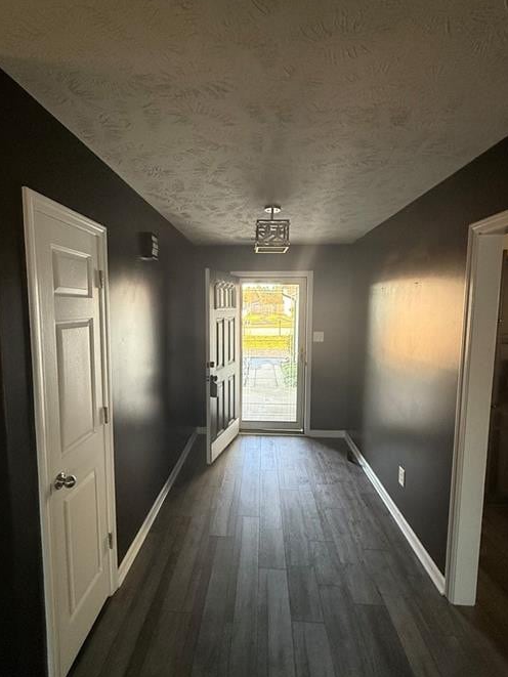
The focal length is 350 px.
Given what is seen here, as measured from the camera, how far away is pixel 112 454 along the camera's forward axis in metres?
1.91

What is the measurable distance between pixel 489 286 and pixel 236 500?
2.36m

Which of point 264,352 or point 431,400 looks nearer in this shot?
point 431,400

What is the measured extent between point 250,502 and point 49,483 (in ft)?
6.19

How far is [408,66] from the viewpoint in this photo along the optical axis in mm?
1064

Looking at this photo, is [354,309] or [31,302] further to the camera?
[354,309]

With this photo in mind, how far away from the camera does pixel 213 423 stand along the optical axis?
352cm

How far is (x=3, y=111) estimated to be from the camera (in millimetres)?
1097

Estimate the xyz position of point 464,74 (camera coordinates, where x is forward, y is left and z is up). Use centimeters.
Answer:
(111, -65, 82)

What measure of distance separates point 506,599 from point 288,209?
2.74 metres

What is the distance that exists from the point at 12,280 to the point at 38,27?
2.34ft

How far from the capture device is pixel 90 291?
5.46ft

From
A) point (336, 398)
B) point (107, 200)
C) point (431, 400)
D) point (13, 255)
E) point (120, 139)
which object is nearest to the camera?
point (13, 255)

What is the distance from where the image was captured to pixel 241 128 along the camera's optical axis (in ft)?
4.66

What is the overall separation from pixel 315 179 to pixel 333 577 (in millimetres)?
2338

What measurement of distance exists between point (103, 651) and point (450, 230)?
2.79 meters

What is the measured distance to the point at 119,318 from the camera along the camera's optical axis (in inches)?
79.9

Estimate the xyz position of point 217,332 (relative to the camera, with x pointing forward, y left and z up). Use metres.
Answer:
(3.56, 0.38, 0.06)

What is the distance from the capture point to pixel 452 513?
193 cm

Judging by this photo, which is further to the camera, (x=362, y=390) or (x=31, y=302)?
(x=362, y=390)

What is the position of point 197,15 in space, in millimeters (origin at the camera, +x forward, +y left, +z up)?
(872, 144, 815)

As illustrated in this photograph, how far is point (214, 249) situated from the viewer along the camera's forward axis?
4242mm

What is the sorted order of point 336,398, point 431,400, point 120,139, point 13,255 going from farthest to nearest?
1. point 336,398
2. point 431,400
3. point 120,139
4. point 13,255
